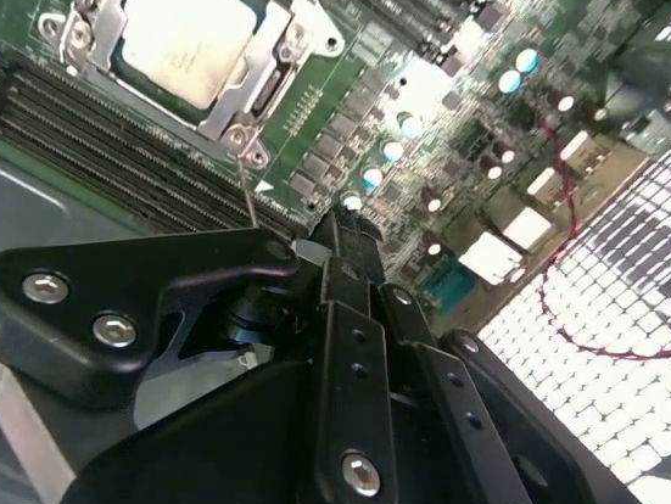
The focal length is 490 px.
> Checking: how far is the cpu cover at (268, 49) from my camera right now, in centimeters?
It's roughly 18.5 cm from the lens.
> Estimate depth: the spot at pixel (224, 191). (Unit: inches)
Roughly 8.5 in.
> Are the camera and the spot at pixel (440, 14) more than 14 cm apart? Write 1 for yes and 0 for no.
1
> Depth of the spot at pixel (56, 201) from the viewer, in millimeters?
The camera is 208 mm from the spot at pixel (56, 201).
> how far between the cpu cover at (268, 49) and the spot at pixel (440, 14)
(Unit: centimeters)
I'd say 6.6 cm.
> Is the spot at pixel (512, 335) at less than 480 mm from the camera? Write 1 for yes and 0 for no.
1
